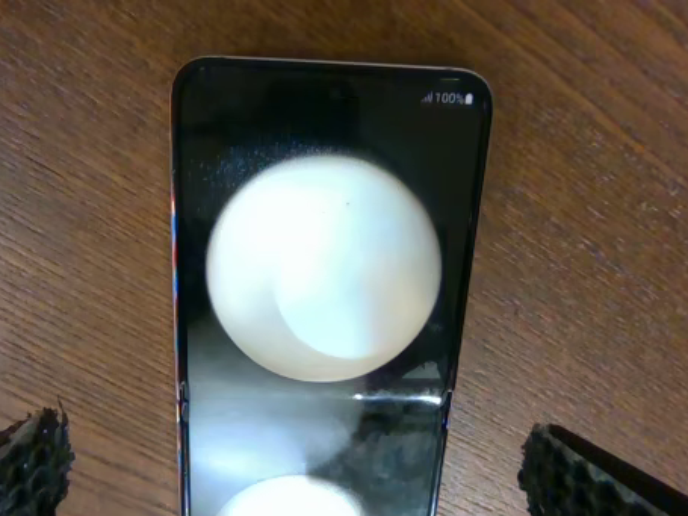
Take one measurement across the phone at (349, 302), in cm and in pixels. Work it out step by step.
True size ≈ 7.3 cm
Opposite edges: (175, 299), (465, 305)
Apparent size = √((465 − 175)² + (305 − 299)²) = 290 px
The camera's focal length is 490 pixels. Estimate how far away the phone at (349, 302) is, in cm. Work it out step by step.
Distance from the camera = focal length × true size ÷ apparent size = 490 × 7.3 ÷ 290 = 12.3 cm
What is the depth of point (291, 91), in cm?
10.8
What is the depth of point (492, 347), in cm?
13.7
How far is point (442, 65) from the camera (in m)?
0.119
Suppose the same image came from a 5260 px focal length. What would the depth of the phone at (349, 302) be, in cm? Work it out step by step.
Distance from the camera = focal length × true size ÷ apparent size = 5260 × 7.3 ÷ 290 = 132.4 cm
